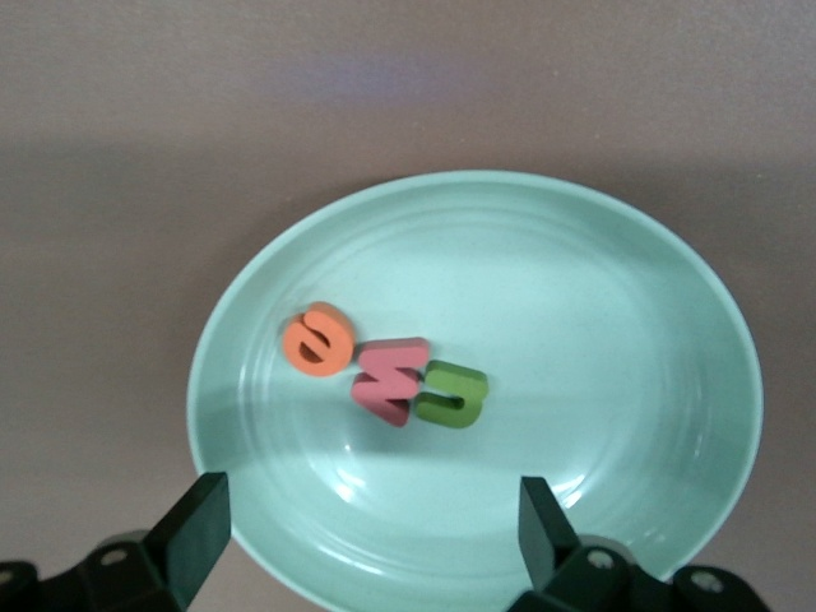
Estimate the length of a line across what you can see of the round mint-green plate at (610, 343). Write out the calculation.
Real span ≈ 18.8 cm
Edge pixels: (189, 391), (760, 391)
Span in pixels = 760 - 189 = 571 px
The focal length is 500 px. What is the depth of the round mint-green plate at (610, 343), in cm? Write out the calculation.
Depth = focal length * real span / span in pixels = 500 * 18.8 / 571 = 16.5 cm
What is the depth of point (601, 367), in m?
0.182
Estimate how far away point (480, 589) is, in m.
0.218
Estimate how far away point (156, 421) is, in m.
0.207
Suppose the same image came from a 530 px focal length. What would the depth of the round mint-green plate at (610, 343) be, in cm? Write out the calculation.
Depth = focal length * real span / span in pixels = 530 * 18.8 / 571 = 17.5 cm
